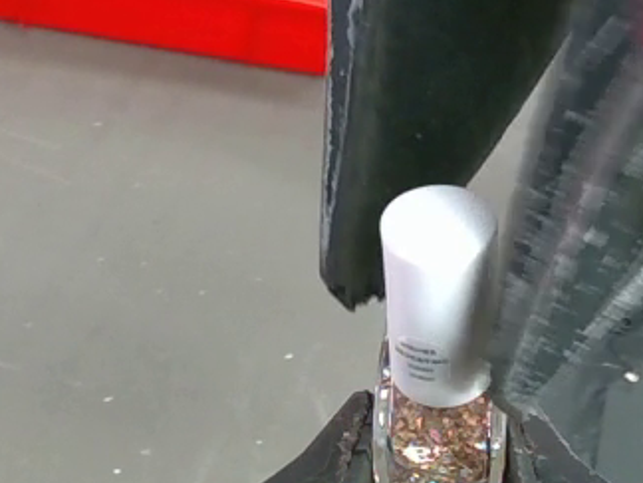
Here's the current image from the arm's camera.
Question: Pick the farther one: point column 251, row 259 or point column 342, row 279.
[A] point column 251, row 259
[B] point column 342, row 279
Answer: A

Question: What's the z-distance of point column 62, row 171 from the camera?
[A] 25.4 centimeters
[B] 98.5 centimeters
[C] 50.1 centimeters
Answer: C

Question: From the camera, how far is point column 10, row 48?
[A] 54.6 centimeters
[B] 97.8 centimeters
[C] 30.5 centimeters
Answer: A

Question: How far off is point column 342, row 279 from point column 10, row 48?
[A] 23.6 centimeters
[B] 49.2 centimeters
[C] 11.3 centimeters
Answer: B

Question: I need the actual distance from point column 272, row 44 to point column 50, row 406, not the on-screen one.
[A] 28.0 centimeters
[B] 4.3 centimeters
[C] 8.0 centimeters
[D] 15.0 centimeters
Answer: A

